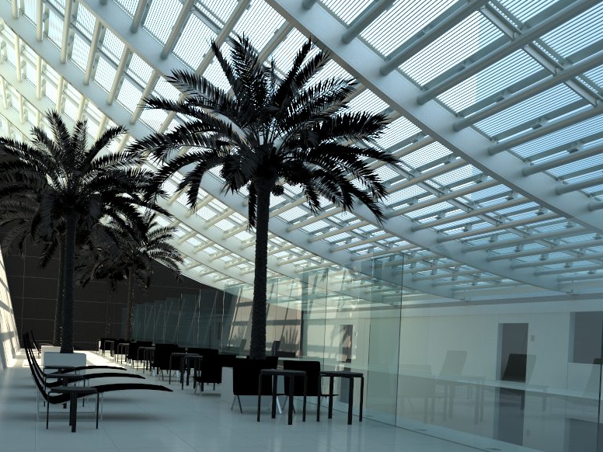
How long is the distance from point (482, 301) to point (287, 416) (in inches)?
154

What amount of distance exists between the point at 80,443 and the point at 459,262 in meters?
5.24

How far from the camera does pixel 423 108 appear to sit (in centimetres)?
1425

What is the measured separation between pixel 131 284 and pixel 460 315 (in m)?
23.9

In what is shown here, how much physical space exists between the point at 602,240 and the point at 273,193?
8005mm

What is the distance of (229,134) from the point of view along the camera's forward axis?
13085 mm

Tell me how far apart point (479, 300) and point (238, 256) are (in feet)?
89.3

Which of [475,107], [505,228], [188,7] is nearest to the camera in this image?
[475,107]

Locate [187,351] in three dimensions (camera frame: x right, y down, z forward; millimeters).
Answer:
(-3296, 3600, 19250)

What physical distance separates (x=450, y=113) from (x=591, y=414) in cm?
894

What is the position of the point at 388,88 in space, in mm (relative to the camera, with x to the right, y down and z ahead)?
(1711, -2650, 14008)

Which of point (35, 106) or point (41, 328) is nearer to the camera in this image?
point (35, 106)

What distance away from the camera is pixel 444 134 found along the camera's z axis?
47.1 ft

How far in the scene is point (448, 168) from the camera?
52.7 ft

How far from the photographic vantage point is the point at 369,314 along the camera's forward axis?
36.7 feet

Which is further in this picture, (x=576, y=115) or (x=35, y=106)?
(x=35, y=106)

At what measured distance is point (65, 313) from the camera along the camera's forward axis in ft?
55.8

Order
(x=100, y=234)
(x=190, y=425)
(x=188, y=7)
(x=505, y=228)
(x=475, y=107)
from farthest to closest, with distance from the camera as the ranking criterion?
(x=100, y=234) → (x=505, y=228) → (x=188, y=7) → (x=475, y=107) → (x=190, y=425)

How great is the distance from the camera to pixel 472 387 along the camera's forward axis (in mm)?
8350

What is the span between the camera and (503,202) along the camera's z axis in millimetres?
16936

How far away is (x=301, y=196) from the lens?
75.7ft

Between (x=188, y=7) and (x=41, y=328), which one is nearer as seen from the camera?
(x=188, y=7)

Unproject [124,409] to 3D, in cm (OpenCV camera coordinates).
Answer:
(-284, 292, 1050)
